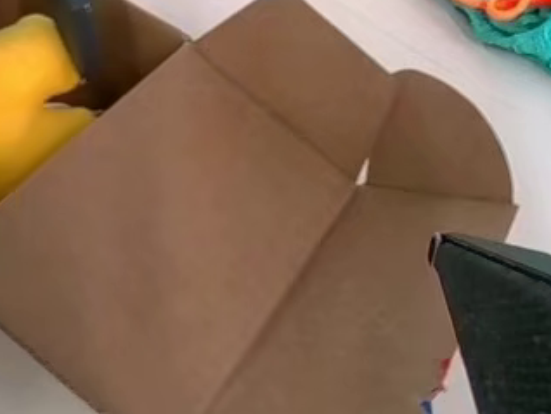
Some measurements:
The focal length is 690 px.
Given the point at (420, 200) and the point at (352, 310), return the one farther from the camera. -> point at (420, 200)
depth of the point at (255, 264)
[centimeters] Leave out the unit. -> 25.5
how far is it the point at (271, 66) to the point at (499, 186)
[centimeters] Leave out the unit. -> 10.1
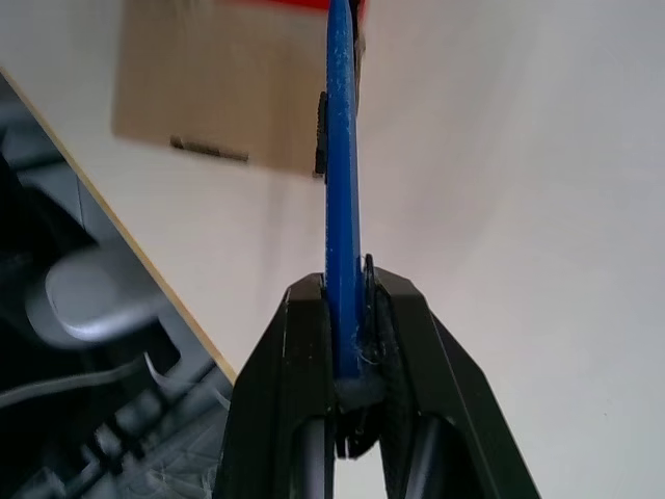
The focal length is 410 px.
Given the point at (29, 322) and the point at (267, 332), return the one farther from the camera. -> point at (29, 322)
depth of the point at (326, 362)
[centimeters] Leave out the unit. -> 6.4
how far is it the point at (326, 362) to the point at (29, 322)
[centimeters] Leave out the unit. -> 39.6
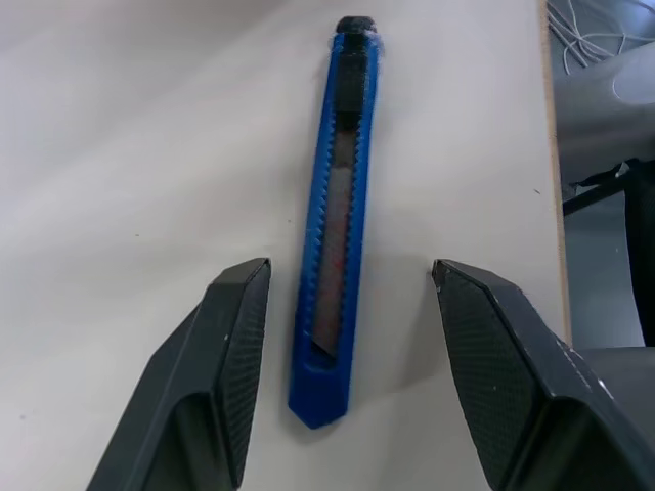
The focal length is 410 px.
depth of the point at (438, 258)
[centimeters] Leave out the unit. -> 10.1
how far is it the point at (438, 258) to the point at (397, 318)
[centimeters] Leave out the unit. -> 1.8
